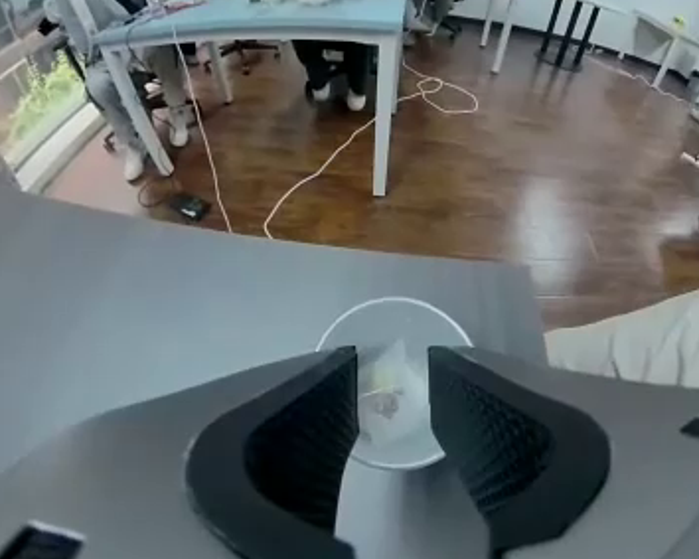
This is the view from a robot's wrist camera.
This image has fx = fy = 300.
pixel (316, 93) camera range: 1.57 m
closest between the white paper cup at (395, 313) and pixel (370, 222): the white paper cup at (395, 313)
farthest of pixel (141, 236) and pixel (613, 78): pixel (613, 78)
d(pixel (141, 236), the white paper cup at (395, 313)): 0.28 m
